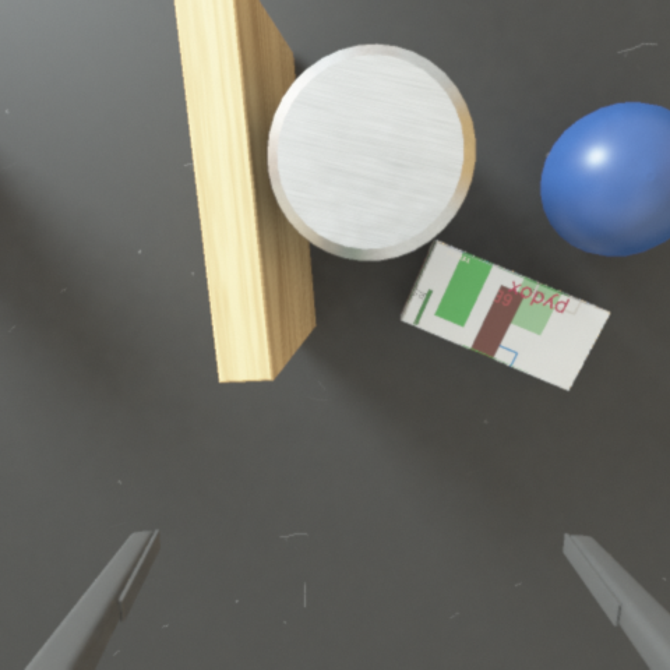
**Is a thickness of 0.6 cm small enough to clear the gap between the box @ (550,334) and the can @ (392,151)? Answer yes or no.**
Yes

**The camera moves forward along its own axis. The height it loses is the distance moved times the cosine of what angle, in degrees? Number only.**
13

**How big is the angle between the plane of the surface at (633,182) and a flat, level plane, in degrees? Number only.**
9

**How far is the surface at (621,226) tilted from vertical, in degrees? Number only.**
52

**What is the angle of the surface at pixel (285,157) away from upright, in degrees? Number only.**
89

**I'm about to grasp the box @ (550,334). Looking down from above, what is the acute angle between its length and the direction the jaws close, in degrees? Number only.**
22

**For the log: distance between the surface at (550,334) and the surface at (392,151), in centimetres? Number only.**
14.6

